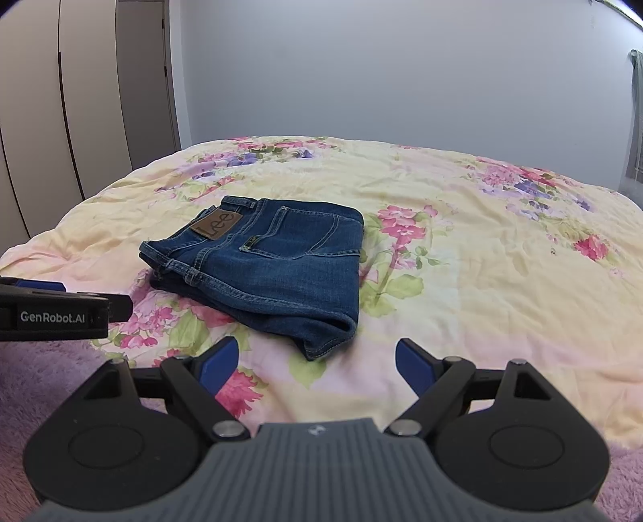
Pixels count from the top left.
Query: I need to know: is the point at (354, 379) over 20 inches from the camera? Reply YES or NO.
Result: NO
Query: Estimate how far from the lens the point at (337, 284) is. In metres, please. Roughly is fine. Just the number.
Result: 0.30
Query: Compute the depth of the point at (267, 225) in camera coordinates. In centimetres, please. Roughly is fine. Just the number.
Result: 42
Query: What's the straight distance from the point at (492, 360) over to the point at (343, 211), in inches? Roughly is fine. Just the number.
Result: 12
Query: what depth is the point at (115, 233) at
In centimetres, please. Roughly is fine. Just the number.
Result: 46
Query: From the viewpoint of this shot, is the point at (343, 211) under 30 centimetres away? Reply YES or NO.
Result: NO
